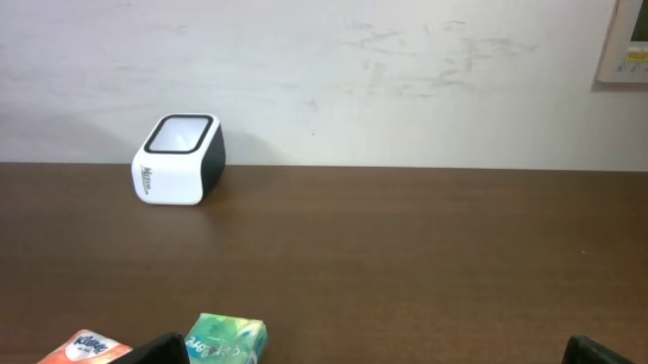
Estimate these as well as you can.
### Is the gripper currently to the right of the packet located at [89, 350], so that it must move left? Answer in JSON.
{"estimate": true}

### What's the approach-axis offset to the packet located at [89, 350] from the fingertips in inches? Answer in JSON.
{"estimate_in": 5.1}

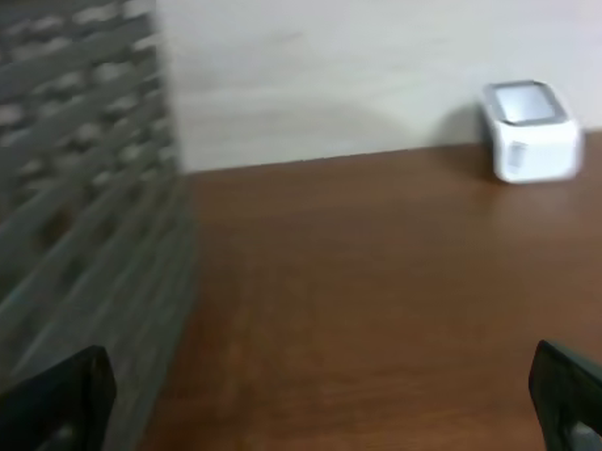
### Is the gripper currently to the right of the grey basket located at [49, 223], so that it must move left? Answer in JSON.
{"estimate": true}

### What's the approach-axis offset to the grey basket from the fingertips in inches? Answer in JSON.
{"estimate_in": 3.2}

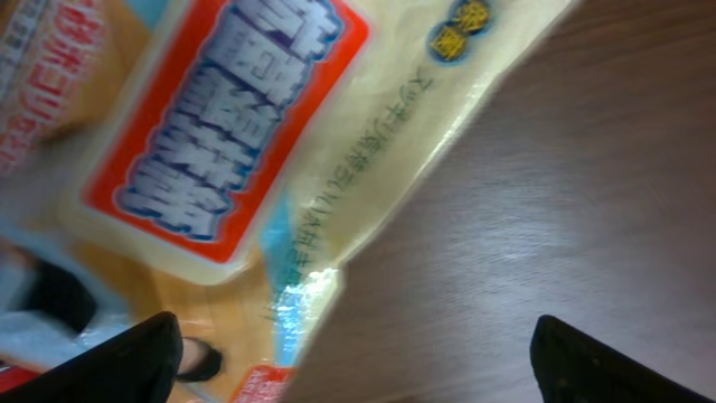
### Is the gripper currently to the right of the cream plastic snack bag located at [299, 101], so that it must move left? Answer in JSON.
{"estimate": true}

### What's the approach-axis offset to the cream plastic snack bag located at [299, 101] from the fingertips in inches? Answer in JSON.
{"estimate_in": 2.4}

